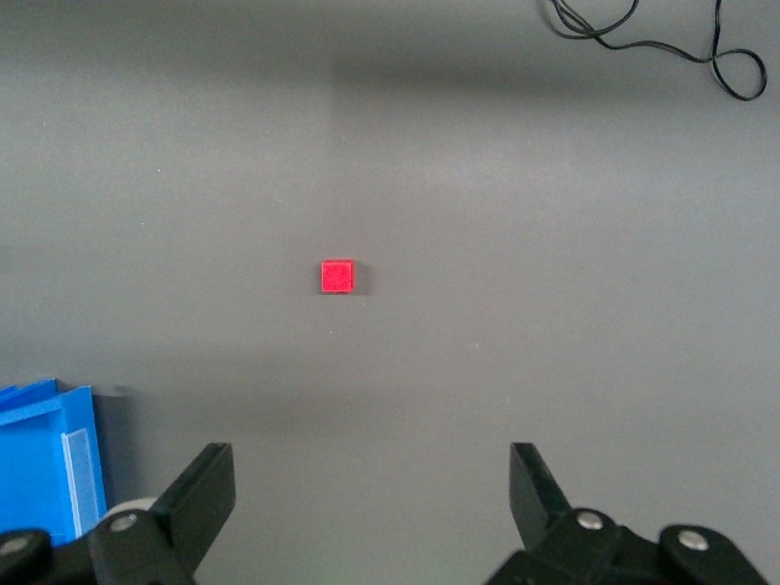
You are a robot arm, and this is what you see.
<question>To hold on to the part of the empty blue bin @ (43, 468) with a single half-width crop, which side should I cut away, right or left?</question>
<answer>right</answer>
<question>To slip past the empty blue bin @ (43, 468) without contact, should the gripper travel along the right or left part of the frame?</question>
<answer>right</answer>
